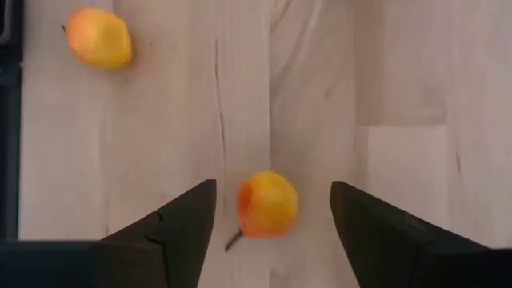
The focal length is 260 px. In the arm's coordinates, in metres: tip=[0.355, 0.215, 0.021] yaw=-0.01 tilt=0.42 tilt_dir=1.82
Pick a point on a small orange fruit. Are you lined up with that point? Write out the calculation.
Small orange fruit: at (266, 203)
Where the gripper would land: (279, 188)
Error right in the image ≈ -0.005 m
Error up in the image ≈ -0.006 m
Image right, in the arm's axes = (cos(yaw), sin(yaw)) = (cos(-0.01), sin(-0.01)) = (1.000, -0.010)
Image up, in the arm's axes = (-sin(yaw), cos(yaw)) = (0.010, 1.000)
Move = error right × image right + error up × image up = -0.005 × (1.000, -0.010) + (-0.006) × (0.010, 1.000) = (-0.005, -0.006) m
Goal = tip + move = (0.355, 0.215) + (-0.005, -0.006) = (0.350, 0.209) m
Length of the move = √((-0.005)² + (-0.006)²) = 0.008 m
Lined up (within 0.02 m)? 0.008 < 0.02, so yes
